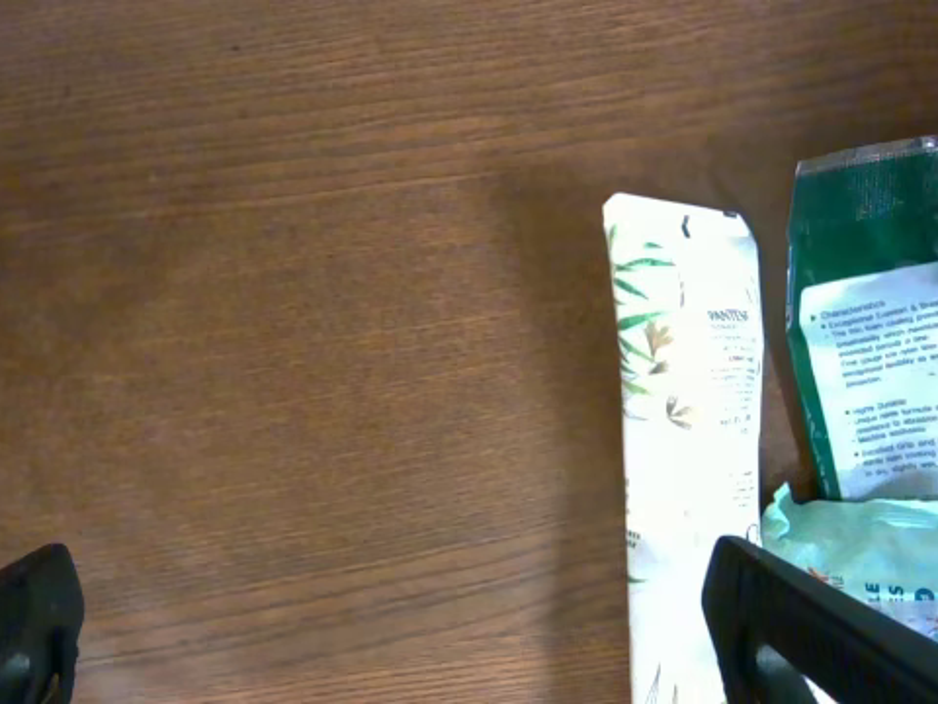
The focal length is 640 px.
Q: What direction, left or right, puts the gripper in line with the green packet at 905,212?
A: From what I can see, right.
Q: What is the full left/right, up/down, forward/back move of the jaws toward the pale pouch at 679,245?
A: Shift 91 mm right, 14 mm up and 127 mm forward.
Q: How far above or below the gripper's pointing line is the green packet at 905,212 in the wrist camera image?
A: Should be 19 mm up.
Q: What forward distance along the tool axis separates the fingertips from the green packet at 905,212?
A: 151 mm from the fingertips.
